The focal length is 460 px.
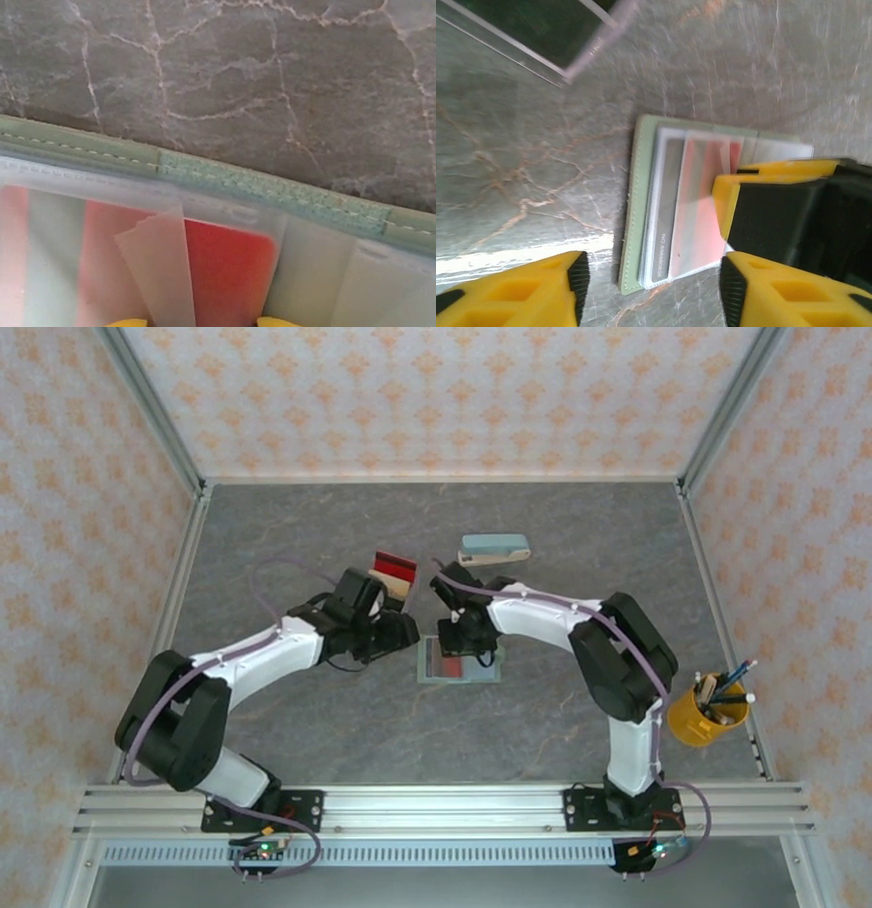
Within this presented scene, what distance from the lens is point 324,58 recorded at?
81 mm

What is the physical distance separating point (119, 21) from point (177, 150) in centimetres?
2.7

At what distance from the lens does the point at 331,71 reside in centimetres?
8.1

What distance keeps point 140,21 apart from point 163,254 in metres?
0.044

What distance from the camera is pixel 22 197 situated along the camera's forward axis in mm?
87

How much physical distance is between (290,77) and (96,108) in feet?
0.125

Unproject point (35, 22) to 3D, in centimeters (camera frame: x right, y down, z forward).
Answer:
(-3.6, -2.8, 8.8)

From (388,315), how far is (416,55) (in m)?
0.047

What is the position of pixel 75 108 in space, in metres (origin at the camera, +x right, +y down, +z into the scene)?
(-0.029, -0.011, 0.091)

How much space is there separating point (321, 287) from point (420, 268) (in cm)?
1.7

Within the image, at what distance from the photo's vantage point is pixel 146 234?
0.085 metres

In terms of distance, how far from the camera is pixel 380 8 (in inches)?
3.05

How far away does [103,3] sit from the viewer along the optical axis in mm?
85

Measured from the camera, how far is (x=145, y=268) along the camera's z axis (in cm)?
8.6

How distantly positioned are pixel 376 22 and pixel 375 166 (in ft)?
0.082

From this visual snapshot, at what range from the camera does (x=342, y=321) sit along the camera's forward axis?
0.086m

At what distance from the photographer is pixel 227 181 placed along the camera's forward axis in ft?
0.286

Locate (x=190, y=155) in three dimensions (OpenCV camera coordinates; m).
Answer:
(-0.005, -0.001, 0.089)
